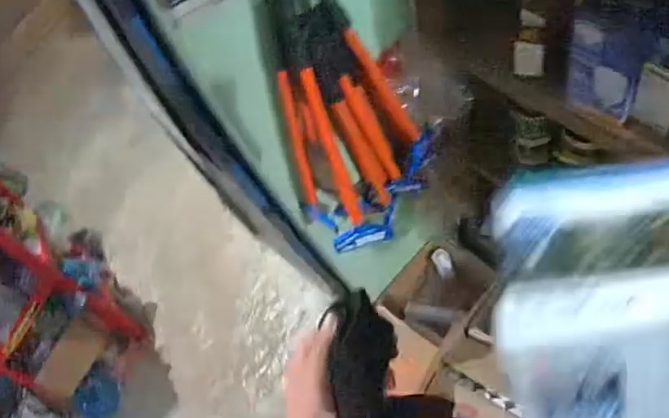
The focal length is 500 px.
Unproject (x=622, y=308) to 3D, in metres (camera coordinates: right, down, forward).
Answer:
(0.117, 0.045, 0.182)

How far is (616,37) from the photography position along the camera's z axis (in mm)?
586

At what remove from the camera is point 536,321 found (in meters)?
0.200

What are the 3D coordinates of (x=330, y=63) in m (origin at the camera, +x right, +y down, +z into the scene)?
(-0.013, -0.204, 0.702)

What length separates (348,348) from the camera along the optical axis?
0.415 m

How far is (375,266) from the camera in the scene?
3.790 feet

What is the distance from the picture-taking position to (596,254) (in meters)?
0.210

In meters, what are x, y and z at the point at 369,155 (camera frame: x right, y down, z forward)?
(0.063, -0.095, 0.894)

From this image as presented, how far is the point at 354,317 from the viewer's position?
0.421 m

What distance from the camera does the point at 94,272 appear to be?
192.8cm

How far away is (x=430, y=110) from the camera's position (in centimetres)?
98.1

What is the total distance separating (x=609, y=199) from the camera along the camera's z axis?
233 mm
